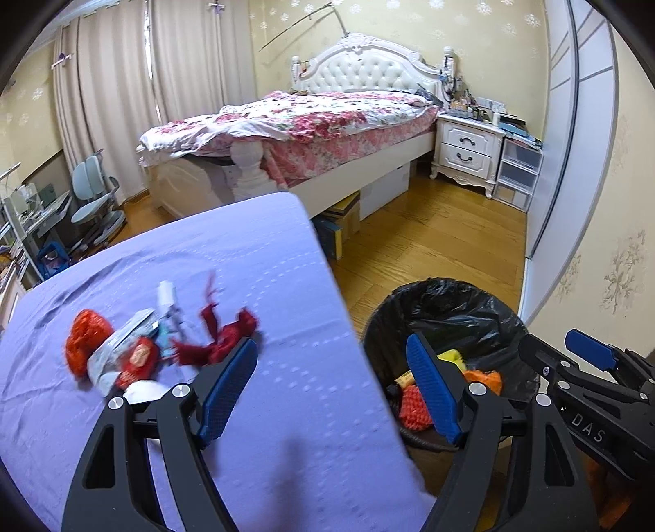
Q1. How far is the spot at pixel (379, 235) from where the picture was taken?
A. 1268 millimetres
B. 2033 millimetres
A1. A.

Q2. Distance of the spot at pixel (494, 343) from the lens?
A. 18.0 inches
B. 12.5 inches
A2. B.

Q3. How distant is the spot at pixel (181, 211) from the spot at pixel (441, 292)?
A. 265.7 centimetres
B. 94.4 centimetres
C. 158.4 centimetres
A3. C.

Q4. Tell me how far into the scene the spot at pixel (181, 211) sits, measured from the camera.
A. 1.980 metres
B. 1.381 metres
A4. B.

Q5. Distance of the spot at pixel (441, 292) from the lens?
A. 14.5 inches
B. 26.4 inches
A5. A.

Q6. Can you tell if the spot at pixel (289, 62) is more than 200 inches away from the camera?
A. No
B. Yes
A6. A.

